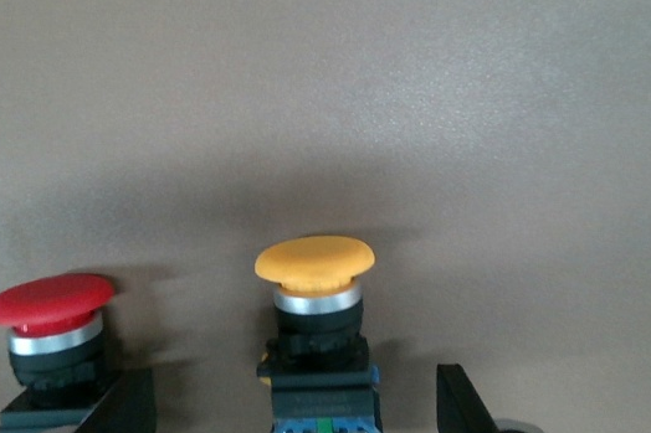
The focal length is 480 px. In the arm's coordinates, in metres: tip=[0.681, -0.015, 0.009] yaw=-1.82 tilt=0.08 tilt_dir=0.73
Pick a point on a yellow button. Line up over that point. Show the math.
Yellow button: at (314, 330)
Going straight down, the gripper lands at: (295, 375)
Gap right in the picture ≈ 0.007 m
Gap up in the picture ≈ 0.017 m
Picture right, in the arm's axes = (cos(yaw), sin(yaw)) = (cos(-1.82), sin(-1.82)) = (-0.247, -0.969)
Picture up, in the arm's axes = (-sin(yaw), cos(yaw)) = (0.969, -0.247)
Move = gap right × picture right + gap up × picture up = 0.007 × (-0.247, -0.969) + 0.017 × (0.969, -0.247) = (0.015, -0.011) m
Target = tip + move = (0.681, -0.015) + (0.015, -0.011) = (0.696, -0.026) m
Length of the move = √(0.015² + (-0.011)²) = 0.019 m
Already lined up (within 0.02 m)? 0.019 < 0.02, so yes
